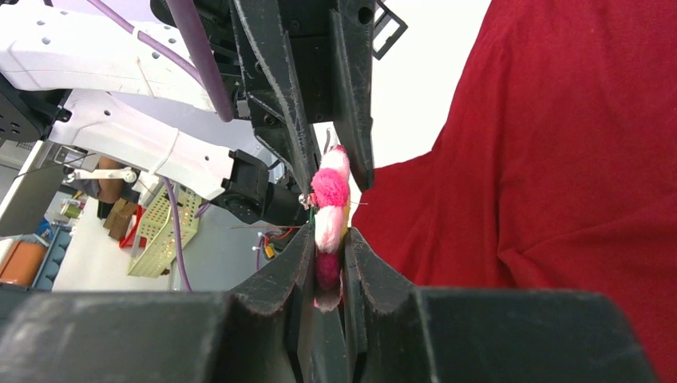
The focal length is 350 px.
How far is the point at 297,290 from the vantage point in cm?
8.1

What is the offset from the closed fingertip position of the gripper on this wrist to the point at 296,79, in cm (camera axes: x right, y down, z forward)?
(-1.5, -6.9, 0.7)

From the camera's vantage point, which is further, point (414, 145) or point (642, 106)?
point (414, 145)

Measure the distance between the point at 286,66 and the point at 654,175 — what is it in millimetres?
272

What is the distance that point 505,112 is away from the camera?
0.351 m

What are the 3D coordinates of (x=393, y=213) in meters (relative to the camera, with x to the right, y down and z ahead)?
(0.069, 0.027, 0.419)

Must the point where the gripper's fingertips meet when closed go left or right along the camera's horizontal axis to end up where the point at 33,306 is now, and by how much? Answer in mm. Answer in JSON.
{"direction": "left", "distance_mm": 26}

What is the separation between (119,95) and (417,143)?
0.565 m

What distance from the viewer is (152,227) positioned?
101.9 cm

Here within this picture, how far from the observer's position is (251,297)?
0.074 metres

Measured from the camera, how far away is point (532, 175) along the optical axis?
310mm

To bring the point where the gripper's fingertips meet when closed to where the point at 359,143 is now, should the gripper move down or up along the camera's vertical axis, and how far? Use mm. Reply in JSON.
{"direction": "up", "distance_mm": 39}

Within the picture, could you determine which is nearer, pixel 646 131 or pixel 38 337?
pixel 38 337

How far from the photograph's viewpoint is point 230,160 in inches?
19.21

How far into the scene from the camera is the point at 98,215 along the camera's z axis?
2.469m

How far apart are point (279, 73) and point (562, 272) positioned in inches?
10.07

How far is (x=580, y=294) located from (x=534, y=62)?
387 millimetres

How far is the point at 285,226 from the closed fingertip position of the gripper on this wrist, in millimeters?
423

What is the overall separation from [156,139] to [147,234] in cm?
72.8

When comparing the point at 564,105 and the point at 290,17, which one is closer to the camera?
the point at 290,17

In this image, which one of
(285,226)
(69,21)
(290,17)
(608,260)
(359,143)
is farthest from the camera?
(285,226)

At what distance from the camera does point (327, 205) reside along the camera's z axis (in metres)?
0.121

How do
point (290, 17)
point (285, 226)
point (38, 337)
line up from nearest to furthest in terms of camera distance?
1. point (38, 337)
2. point (290, 17)
3. point (285, 226)

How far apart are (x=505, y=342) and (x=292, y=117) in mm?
133

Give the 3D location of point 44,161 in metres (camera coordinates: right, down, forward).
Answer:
(-0.692, -0.070, 0.812)

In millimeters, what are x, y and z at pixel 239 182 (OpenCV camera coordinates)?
(-136, -12, 487)

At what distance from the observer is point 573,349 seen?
0.099ft
